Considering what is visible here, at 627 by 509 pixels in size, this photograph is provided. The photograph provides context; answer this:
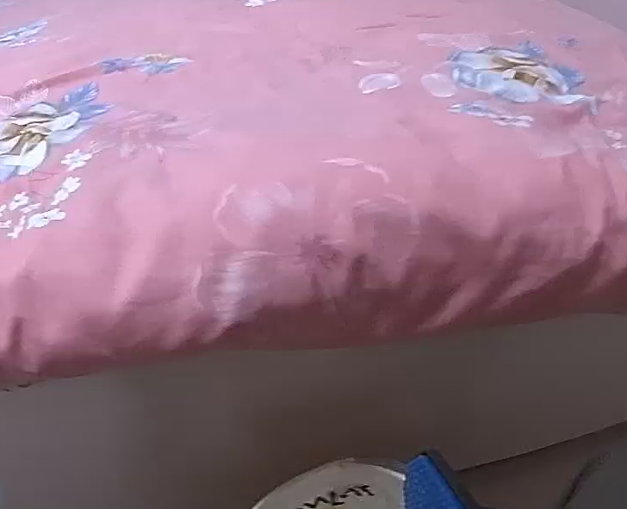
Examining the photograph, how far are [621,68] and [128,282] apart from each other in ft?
2.467

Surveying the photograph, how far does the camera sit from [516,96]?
536mm

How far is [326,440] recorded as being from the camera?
60.7 centimetres

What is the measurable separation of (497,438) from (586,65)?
1.795 ft

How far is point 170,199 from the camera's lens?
0.358 meters

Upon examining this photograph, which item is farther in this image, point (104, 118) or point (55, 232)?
point (104, 118)

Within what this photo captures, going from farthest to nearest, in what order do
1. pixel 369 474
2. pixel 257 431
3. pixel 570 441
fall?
pixel 570 441 > pixel 257 431 > pixel 369 474

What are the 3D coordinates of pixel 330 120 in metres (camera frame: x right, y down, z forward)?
(0.018, -0.122, 0.471)

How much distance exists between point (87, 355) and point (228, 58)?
462mm

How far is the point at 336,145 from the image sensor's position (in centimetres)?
39.9

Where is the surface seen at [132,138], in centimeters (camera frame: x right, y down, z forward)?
(-16.1, -11.0, 45.6)

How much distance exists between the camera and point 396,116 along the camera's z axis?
1.488 ft

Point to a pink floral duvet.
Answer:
(243, 158)

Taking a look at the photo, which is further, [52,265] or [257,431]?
[257,431]

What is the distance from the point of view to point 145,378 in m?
0.466

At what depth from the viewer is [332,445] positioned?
2.032 ft

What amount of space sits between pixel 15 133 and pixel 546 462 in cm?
88.7

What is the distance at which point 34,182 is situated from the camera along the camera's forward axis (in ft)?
1.348
